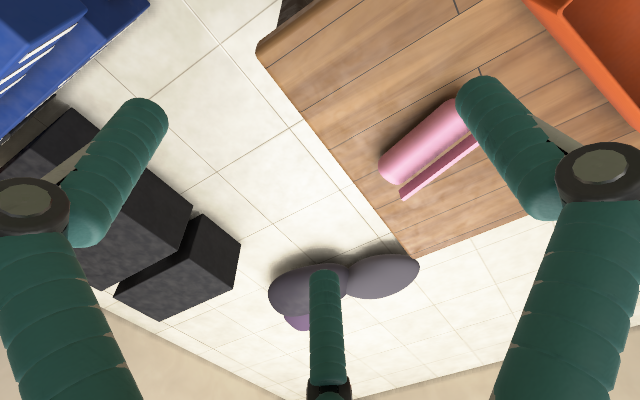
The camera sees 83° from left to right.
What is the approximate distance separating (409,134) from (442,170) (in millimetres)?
82

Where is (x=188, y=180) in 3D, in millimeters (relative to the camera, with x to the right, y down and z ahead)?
(-627, -93, 1722)

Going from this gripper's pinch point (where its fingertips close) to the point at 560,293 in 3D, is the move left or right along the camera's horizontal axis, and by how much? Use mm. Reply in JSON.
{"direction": "right", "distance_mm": 39}

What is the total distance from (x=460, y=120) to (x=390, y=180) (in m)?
0.152

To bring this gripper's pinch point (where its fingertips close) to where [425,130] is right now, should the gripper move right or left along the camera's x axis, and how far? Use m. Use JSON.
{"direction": "right", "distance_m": 0.173}

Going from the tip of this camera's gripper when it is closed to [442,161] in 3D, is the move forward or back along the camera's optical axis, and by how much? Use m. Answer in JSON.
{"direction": "forward", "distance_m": 0.471}

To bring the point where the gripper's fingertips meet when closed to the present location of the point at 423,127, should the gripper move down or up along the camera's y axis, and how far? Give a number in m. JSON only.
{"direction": "up", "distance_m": 0.111}

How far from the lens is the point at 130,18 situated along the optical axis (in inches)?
42.43

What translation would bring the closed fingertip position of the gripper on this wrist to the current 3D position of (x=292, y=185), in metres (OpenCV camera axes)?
(-0.132, -0.063, 1.626)

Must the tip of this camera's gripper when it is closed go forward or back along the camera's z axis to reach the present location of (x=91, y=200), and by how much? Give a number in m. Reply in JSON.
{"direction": "back", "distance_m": 0.055}

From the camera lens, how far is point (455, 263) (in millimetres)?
2192

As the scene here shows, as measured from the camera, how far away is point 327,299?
152 mm

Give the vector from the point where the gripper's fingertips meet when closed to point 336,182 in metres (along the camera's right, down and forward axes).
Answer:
(0.081, -0.077, 1.620)

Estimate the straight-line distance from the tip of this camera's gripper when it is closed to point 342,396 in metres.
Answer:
0.079

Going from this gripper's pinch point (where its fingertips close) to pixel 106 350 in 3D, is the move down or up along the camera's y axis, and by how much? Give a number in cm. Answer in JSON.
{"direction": "down", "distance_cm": 3.2}

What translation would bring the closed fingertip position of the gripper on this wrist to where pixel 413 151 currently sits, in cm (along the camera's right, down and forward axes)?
(15.7, -7.3, 47.3)

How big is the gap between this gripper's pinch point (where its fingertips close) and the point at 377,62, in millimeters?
475

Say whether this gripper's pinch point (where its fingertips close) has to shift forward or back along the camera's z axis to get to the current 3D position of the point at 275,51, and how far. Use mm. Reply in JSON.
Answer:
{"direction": "forward", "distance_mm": 406}

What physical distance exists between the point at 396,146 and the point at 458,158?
0.104m

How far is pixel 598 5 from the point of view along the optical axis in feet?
1.637
